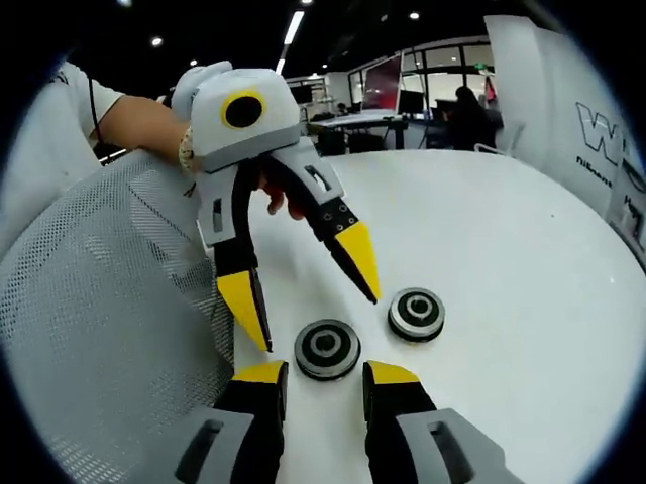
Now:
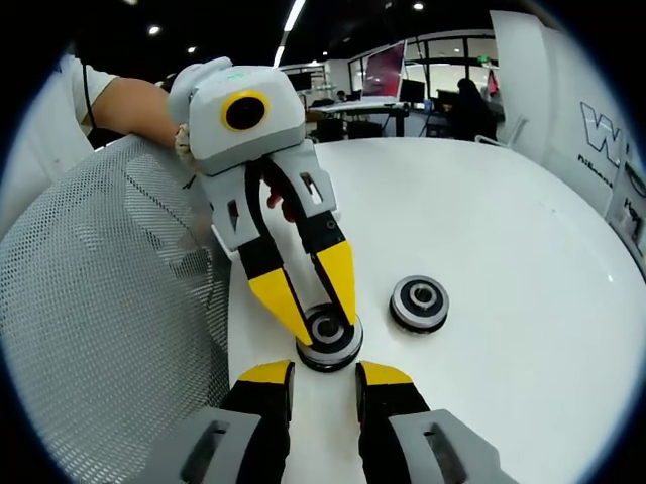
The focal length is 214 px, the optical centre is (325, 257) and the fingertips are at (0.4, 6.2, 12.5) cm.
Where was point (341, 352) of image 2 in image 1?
[339, 365]
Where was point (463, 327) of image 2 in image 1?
[462, 333]
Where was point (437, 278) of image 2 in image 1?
[433, 289]
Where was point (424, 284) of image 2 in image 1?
[420, 296]
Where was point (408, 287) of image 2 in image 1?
[405, 299]
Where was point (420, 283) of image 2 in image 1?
[416, 295]
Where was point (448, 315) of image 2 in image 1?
[444, 324]
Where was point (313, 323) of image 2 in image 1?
[311, 338]
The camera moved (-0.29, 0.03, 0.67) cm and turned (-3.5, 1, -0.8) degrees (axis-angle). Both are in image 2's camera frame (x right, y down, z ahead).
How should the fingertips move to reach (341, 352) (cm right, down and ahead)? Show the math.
In image 1: (339, 365)
Lens distortion: small
Without the rotation = (339, 365) rotated by (3.5, -1, 0.8) degrees = (334, 349)
Parallax in x = 334 - 341 = -7 px, too small to triangulate
Estimated depth ≈ 11.6 cm
Right of the camera ≈ 0.9 cm
Down from the camera ≈ 5.6 cm
From the fingertips = (right, down, depth) - fingertips = (0.9, 5.6, 11.6) - (0.4, 6.2, 12.5) = (0.5, -0.6, -0.9) cm
Between the fingers? yes
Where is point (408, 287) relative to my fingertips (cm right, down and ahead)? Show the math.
In image 1: (405, 299)
Lens distortion: small
Without the rotation = (405, 299) rotated by (3.5, -1, 0.8) degrees = (399, 286)
Parallax in x = 399 - 408 = -9 px, too small to triangulate
Estimated depth ≈ 14.6 cm
Right of the camera ≈ 6.0 cm
Down from the camera ≈ 2.2 cm
From the fingertips = (right, down, depth) - fingertips = (6.0, 2.2, 14.6) - (0.4, 6.2, 12.5) = (5.6, -4.0, 2.1) cm
Between the fingers? no
